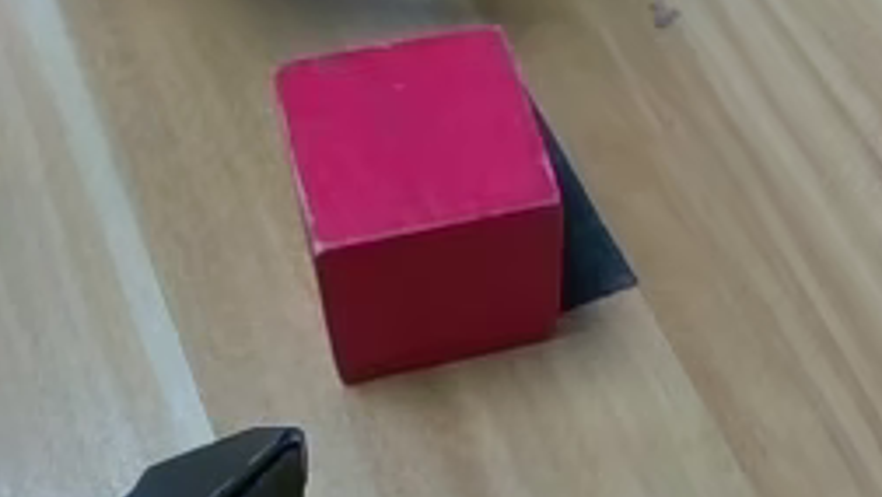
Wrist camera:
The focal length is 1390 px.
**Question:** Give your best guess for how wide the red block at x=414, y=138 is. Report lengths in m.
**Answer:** 0.039 meters or so.

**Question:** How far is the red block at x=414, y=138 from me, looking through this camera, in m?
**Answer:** 0.220 meters, roughly.

